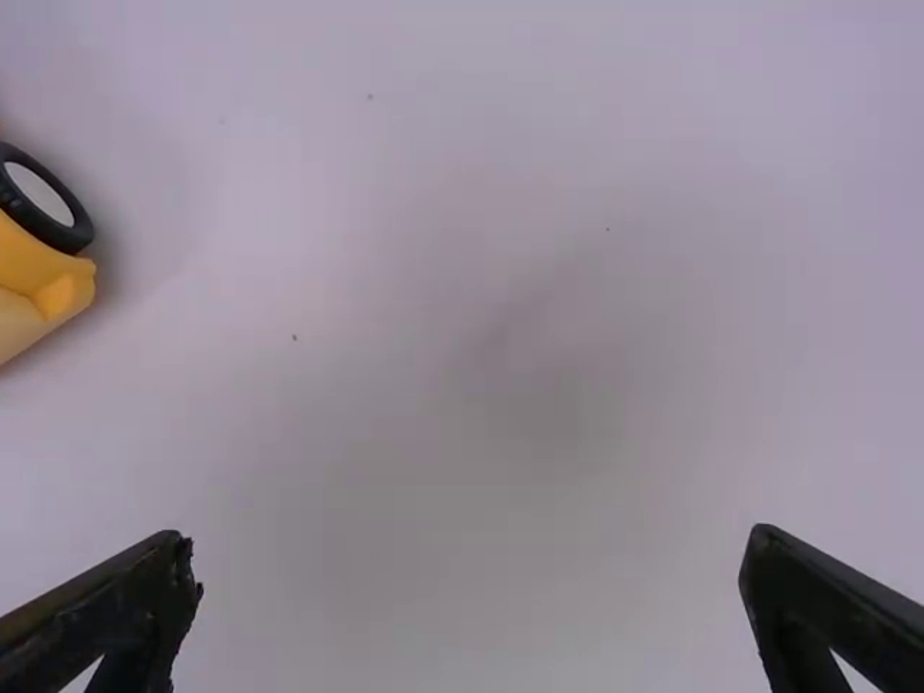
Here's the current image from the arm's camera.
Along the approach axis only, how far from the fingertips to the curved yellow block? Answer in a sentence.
Projected onto the approach axis, the distance from the fingertips to the curved yellow block comes to 42 mm.
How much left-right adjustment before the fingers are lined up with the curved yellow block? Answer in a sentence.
Measured left/right from the fingertips, the curved yellow block sits 89 mm left.
